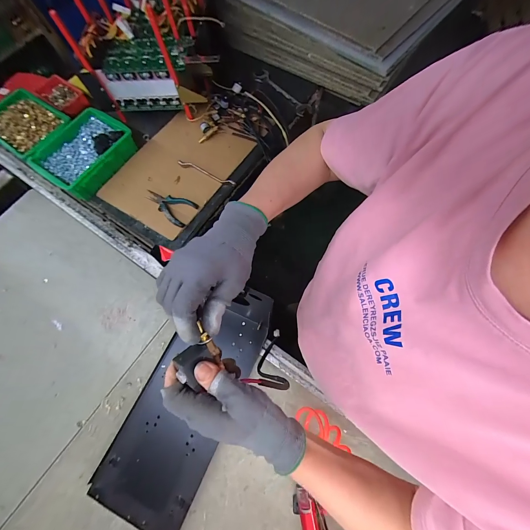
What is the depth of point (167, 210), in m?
0.710
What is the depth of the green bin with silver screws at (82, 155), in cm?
76.0
